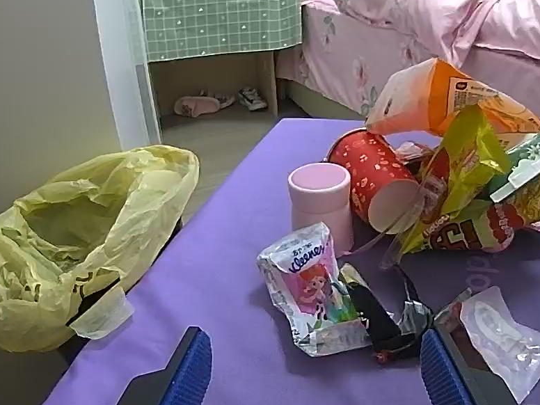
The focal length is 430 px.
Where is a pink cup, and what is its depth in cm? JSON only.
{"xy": [321, 197], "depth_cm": 32.5}
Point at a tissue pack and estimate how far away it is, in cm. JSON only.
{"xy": [311, 288], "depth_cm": 30.0}
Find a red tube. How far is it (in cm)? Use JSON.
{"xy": [375, 177], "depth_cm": 33.3}
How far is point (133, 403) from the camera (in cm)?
8.2
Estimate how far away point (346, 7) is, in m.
1.23
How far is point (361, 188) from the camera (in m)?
0.34
